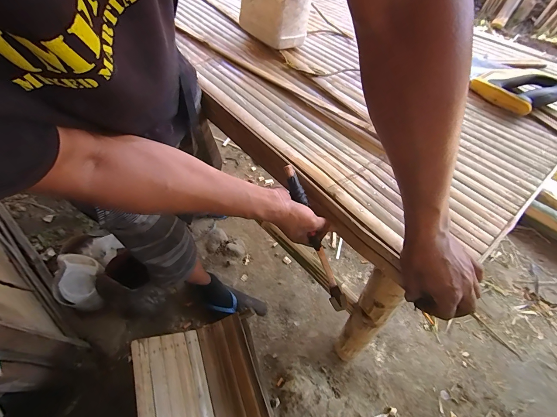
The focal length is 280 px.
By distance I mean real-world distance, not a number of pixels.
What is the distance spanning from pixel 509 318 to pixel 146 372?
135.7 centimetres

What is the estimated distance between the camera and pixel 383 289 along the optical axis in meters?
0.587

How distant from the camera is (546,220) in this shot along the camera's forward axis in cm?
131.3

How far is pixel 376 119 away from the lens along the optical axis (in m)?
0.265

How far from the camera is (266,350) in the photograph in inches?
40.20

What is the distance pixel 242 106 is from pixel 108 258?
2.942ft

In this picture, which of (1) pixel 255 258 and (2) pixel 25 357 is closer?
(2) pixel 25 357

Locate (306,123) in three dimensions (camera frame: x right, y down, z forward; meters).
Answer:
(0.058, -0.176, 0.577)

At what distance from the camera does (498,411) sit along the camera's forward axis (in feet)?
3.129

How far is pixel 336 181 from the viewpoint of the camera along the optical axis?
48.7 cm

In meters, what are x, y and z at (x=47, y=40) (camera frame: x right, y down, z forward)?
(-0.132, -0.096, 0.159)

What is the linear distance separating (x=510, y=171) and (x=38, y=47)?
26.58 inches

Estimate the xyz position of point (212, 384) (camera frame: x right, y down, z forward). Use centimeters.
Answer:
(-19.9, 53.0, 83.9)

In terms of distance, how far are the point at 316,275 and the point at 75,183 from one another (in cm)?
71.9

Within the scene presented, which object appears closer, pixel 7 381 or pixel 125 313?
pixel 7 381

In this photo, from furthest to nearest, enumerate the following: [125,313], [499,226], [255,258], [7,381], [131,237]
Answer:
[255,258] → [125,313] → [7,381] → [131,237] → [499,226]

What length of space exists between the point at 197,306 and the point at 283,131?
2.666 feet

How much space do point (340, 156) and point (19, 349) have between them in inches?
36.43

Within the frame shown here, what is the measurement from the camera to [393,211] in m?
0.452

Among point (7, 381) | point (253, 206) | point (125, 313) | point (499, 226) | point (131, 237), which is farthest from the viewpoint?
point (125, 313)

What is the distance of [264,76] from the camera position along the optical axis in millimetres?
672

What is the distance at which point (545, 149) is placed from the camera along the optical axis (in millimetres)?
549

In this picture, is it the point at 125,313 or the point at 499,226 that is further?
the point at 125,313
